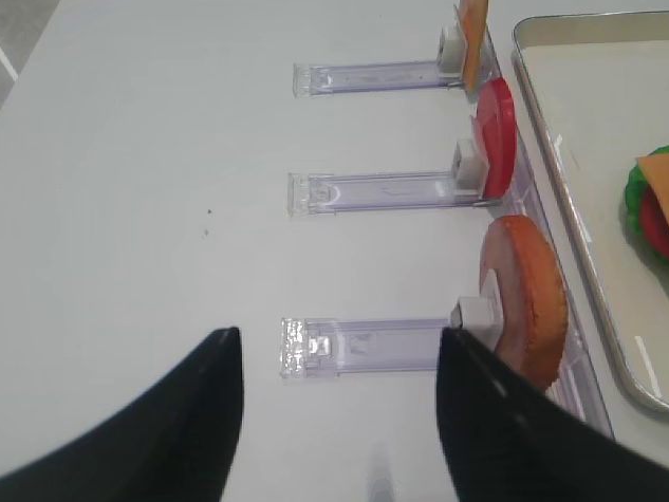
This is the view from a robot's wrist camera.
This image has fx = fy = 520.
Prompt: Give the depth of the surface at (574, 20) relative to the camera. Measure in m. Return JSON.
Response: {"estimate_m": 0.474}

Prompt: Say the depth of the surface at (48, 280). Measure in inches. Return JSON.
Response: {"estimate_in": 14.5}

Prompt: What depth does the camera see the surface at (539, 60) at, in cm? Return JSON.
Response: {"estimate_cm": 47.4}

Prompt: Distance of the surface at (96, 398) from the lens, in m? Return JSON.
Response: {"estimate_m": 0.318}

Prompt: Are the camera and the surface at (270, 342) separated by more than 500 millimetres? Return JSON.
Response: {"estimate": false}

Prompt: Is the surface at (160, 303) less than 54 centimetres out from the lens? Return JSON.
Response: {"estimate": true}

